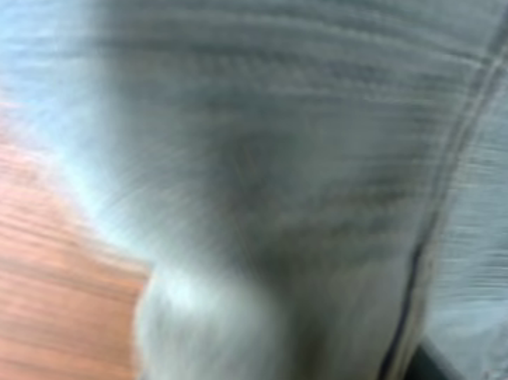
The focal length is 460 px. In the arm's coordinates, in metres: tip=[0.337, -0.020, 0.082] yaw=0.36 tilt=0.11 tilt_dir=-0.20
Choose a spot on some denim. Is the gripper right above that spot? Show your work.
Denim: at (399, 122)
Spot straight below the gripper: (298, 142)
Offset right in the image ~ 0.040 m
Offset up in the image ~ 0.005 m
Image right, in the arm's axes = (cos(yaw), sin(yaw)) = (cos(0.36), sin(0.36)) = (0.936, 0.352)
Image up, in the arm's axes = (-sin(yaw), cos(yaw)) = (-0.352, 0.936)
Move = offset right * image right + offset up * image up = 0.040 * (0.936, 0.352) + 0.005 * (-0.352, 0.936) = (0.036, 0.019) m
Target = tip + move = (0.337, -0.020) + (0.036, 0.019) = (0.373, -0.001) m
Distance to move = sqrt(0.036**2 + 0.019**2) = 0.041 m
Lined up (within 0.02 m)? 0.041 >= 0.02, so no
